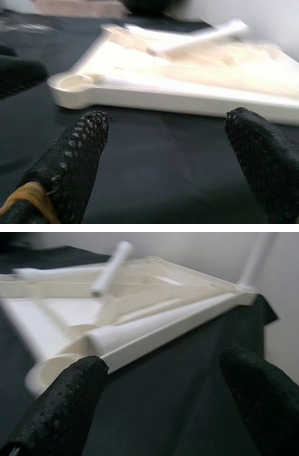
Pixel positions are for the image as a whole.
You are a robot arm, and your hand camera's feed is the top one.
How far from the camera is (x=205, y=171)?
8.74 inches

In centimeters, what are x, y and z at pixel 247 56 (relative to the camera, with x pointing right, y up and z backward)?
(25.0, 13.3, -48.6)

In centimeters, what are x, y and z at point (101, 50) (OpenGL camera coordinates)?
(-10.6, 12.9, -41.4)

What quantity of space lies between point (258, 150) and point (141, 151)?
0.574 ft

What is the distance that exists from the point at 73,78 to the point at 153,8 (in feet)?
2.69

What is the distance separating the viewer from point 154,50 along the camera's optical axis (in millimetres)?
416

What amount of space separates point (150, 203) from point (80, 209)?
0.14m

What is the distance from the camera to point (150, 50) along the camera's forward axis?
42.0cm

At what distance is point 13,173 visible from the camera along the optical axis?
20.0 centimetres

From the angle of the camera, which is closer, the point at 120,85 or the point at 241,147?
the point at 241,147

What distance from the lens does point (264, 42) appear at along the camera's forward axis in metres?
0.60

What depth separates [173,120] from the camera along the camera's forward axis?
28.4cm

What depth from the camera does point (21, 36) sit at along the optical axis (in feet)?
1.59

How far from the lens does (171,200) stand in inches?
7.73

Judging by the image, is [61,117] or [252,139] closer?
[252,139]

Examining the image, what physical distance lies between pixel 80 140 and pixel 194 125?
22.9 cm

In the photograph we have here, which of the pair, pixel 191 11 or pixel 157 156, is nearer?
pixel 157 156

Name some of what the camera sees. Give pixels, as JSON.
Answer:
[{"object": "white tabletop", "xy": [196, 70]}]
